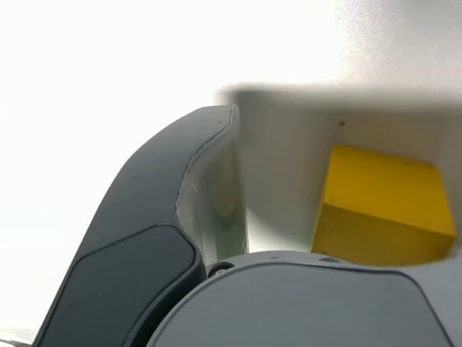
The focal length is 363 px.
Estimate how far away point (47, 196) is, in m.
0.231
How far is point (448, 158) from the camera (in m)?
0.136
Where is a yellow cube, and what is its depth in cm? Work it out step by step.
Position in the image: (385, 208)
Edge pixels: (323, 198), (454, 224)
Size in the image = sqrt((454 - 323)^2 + (224 - 198)^2) = 134 px
Real size ≈ 4.2 cm
Depth = focal length * real size / size in the image = 363 * 4.2 / 134 = 11.4 cm
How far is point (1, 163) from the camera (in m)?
0.228
